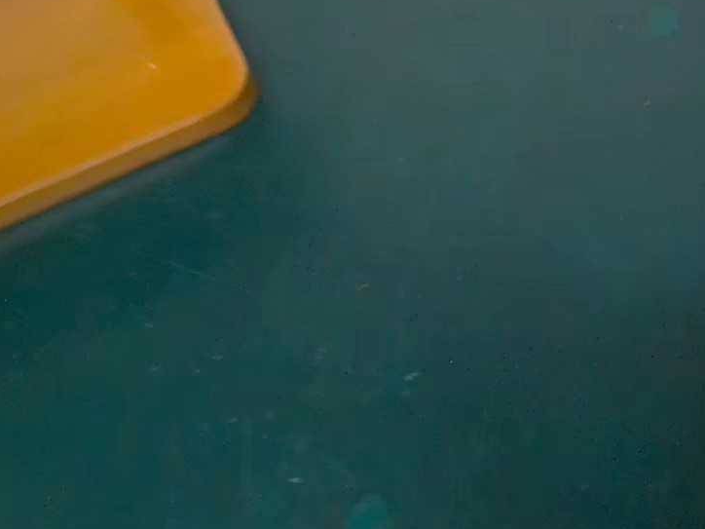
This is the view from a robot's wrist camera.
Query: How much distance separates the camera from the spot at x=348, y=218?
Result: 26.2cm.
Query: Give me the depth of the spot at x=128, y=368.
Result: 25.4cm.
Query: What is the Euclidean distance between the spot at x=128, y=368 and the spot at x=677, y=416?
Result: 18.2cm.
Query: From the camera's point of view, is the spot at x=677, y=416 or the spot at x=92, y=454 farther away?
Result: The spot at x=92, y=454.
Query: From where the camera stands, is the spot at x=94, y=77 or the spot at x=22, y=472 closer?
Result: The spot at x=22, y=472.
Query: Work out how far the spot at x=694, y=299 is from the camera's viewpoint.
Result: 21.2cm.
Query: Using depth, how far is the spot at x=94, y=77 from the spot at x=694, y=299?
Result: 24.8cm.
